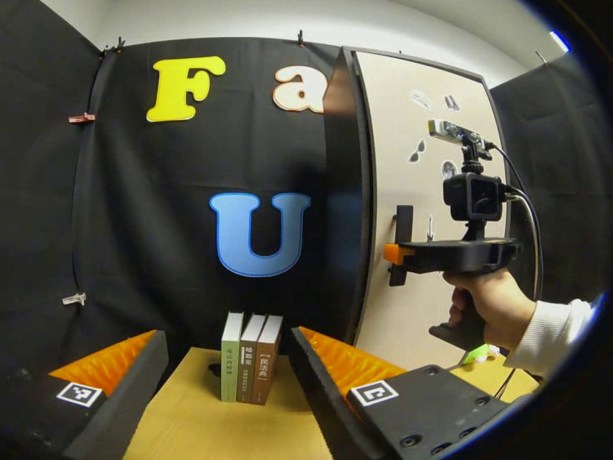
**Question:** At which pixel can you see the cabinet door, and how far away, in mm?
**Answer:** column 424, row 157, 427 millimeters

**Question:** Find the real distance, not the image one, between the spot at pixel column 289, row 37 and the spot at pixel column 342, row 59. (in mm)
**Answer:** 618 millimeters

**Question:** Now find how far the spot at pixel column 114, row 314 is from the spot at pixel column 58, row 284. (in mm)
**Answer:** 254 millimeters

